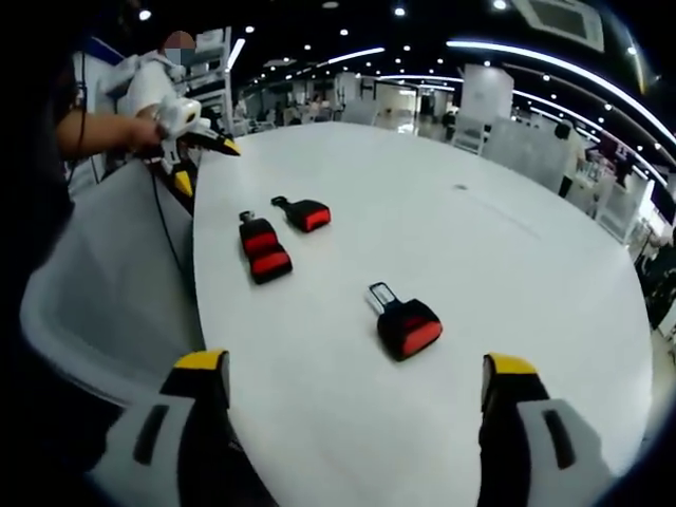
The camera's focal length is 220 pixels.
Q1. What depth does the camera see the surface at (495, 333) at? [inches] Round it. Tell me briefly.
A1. It's 8 inches away.

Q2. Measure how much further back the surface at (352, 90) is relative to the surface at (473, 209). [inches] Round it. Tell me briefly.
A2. Approximately 175 inches.

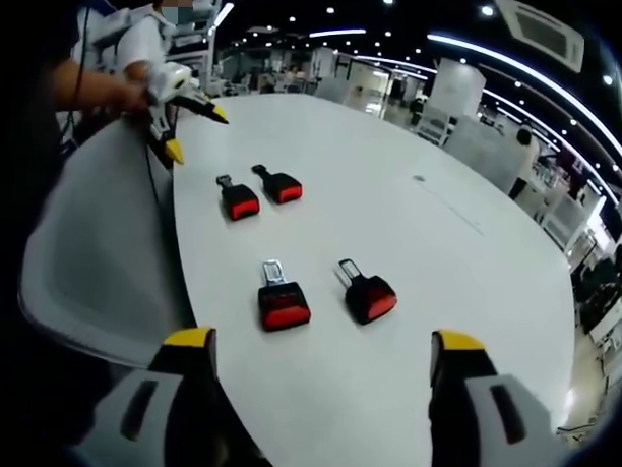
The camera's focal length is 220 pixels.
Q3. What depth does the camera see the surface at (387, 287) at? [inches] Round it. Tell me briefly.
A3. It's 9 inches away.

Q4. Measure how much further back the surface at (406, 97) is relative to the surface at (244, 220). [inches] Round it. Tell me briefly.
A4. Approximately 167 inches.

